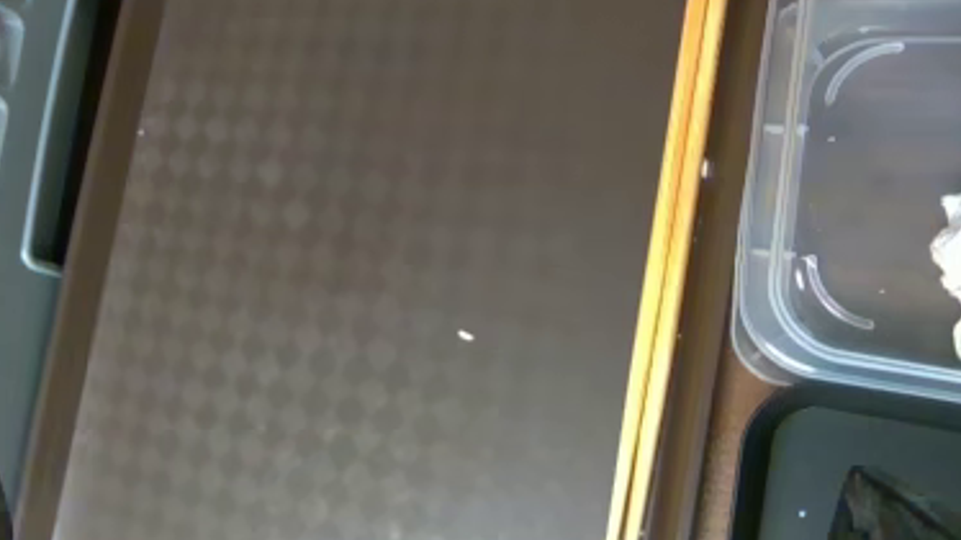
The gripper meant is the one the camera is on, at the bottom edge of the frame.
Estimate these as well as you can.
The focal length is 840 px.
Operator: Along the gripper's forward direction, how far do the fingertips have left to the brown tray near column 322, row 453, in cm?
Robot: Roughly 20.8 centimeters
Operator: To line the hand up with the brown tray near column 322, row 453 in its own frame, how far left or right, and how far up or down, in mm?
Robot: Left by 38 millimeters, then down by 160 millimeters
